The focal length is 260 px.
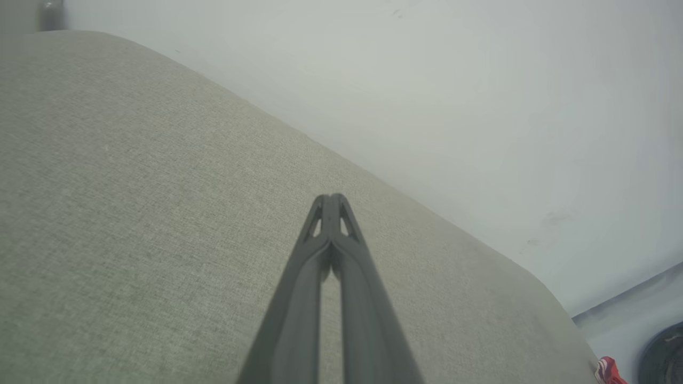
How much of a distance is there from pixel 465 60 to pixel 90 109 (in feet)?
2.07

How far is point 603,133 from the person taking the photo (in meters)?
0.62

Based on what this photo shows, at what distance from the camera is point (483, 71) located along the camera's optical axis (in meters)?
0.57

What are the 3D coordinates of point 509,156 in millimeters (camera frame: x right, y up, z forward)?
(435, 63, 667)

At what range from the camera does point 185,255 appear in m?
0.19

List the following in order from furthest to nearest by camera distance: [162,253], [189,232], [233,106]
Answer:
1. [233,106]
2. [189,232]
3. [162,253]

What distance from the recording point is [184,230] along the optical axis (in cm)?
20.1

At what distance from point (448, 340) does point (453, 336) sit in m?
0.01

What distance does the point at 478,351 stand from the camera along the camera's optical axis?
0.28 meters

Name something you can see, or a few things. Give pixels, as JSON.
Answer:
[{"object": "garment", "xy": [609, 371]}]

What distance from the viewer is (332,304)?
0.716ft

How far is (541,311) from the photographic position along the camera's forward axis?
1.467 ft

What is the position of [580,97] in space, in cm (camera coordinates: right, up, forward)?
(55.3, 19.2, 58.2)

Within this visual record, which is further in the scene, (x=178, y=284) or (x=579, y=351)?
(x=579, y=351)

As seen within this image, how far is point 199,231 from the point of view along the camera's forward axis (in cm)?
20.7

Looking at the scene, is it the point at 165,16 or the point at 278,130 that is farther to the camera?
the point at 165,16

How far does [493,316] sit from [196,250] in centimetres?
36.9

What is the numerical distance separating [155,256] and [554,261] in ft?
3.58
